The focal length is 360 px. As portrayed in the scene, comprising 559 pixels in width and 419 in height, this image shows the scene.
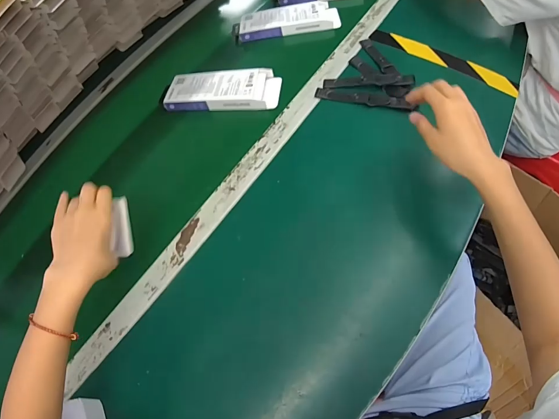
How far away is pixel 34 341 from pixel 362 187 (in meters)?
0.44

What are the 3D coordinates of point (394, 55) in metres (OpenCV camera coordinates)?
(0.210, -0.263, 0.570)

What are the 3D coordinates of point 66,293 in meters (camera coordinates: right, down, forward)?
(-0.197, 0.085, 0.292)

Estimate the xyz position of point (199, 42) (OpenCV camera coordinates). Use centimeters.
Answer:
(-17.5, -37.6, 73.5)

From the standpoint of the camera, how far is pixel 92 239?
1.074 ft

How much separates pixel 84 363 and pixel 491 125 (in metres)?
0.69

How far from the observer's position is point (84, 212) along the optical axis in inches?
13.95

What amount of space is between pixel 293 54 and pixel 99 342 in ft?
1.97

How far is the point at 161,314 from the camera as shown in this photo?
18.42 inches

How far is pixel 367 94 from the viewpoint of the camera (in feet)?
1.78

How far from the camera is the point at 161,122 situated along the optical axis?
63.4 cm

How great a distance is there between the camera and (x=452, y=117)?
0.33 meters

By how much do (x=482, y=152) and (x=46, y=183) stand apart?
77.3 cm

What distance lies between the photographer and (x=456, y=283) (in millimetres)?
626

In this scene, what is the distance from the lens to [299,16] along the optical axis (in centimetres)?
65.7

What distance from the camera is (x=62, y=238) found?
0.33 m
